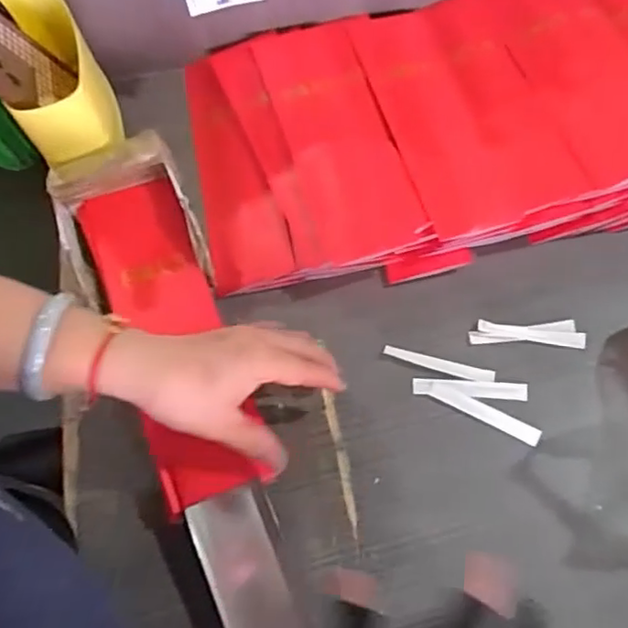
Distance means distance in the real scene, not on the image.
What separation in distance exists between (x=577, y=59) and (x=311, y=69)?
25.7 cm

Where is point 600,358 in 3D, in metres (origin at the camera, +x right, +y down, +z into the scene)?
(0.241, 0.038, 0.489)

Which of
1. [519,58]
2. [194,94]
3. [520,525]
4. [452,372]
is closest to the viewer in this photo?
[520,525]

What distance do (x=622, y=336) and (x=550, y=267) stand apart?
0.279ft

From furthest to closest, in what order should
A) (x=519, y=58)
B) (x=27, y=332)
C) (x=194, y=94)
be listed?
(x=194, y=94) > (x=519, y=58) > (x=27, y=332)

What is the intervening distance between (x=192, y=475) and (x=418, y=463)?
0.549 ft

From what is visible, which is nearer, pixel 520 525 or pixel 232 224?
pixel 520 525

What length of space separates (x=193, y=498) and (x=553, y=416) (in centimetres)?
28.0

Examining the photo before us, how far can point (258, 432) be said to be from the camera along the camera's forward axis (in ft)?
1.370

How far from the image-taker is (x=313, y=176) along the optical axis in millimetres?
541

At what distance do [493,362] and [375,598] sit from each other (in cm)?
21.2

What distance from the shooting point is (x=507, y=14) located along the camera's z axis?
57.9cm

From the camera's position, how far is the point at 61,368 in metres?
0.393

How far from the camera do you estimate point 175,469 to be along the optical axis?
0.451m

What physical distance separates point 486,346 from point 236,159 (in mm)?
289

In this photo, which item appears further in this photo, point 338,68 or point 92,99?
point 338,68

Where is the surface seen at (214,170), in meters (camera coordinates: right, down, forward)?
(-0.094, -0.140, 0.594)

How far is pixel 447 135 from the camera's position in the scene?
1.790ft

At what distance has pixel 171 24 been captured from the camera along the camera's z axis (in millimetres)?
592

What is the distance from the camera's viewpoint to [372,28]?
61.8cm

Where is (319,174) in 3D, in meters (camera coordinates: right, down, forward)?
(0.006, -0.126, 0.540)

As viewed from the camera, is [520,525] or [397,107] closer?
[520,525]

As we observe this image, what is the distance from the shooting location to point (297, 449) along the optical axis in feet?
1.582
